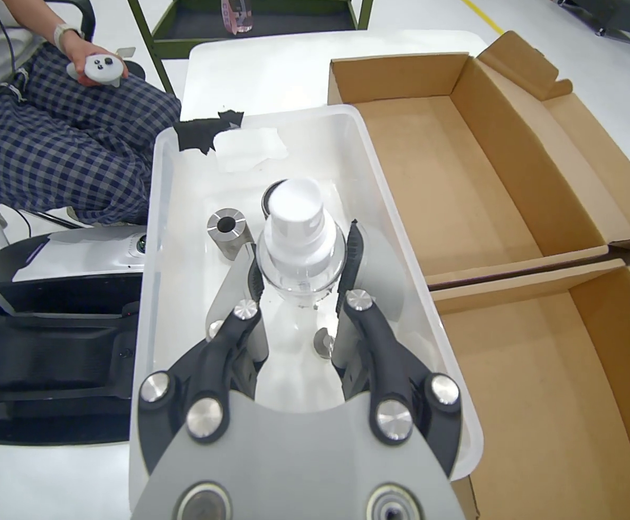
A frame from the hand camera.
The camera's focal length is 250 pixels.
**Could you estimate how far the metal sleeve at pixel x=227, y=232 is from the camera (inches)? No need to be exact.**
10 in

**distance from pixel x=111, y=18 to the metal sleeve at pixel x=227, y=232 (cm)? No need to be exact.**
251 cm

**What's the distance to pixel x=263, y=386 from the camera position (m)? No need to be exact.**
0.24 m

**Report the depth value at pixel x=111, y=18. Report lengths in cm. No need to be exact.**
150 cm

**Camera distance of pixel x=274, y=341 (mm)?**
251 mm

